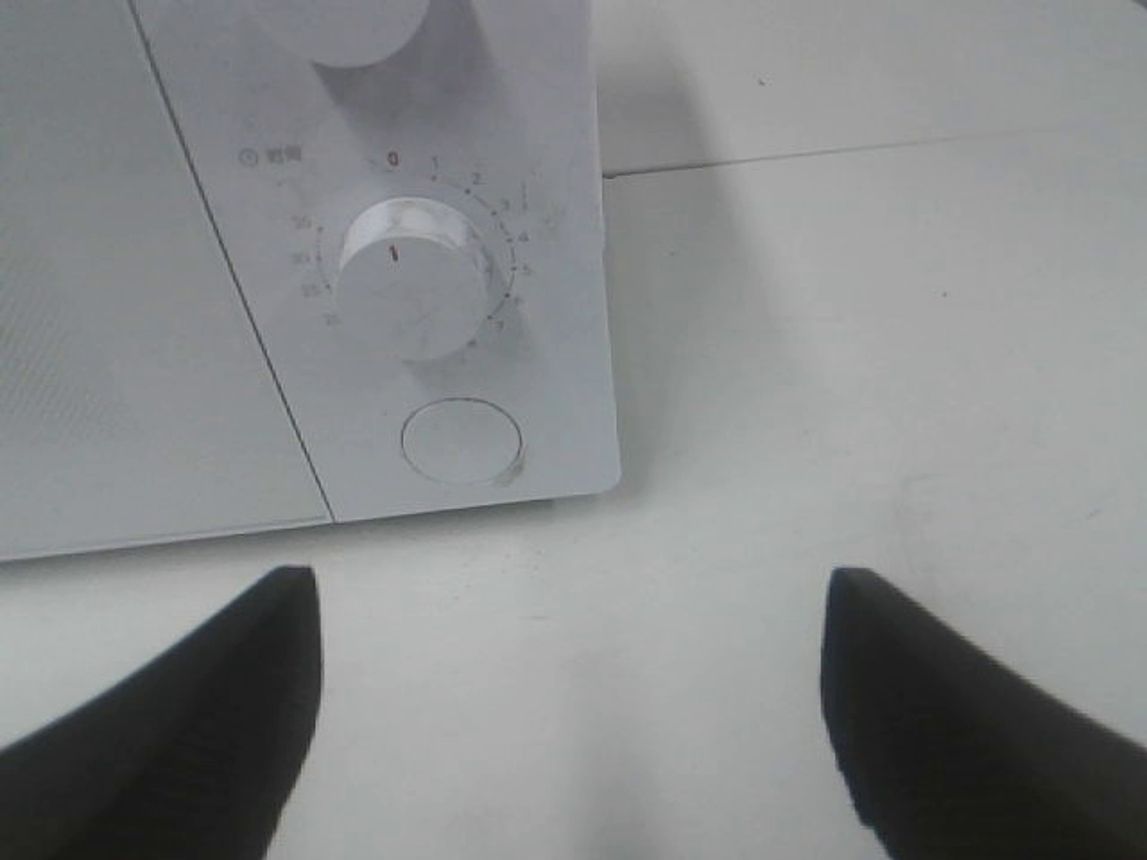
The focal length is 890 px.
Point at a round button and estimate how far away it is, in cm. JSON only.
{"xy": [463, 443], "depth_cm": 26.5}
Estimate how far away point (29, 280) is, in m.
0.23
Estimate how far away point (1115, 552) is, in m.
0.27
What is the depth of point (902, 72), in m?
0.56
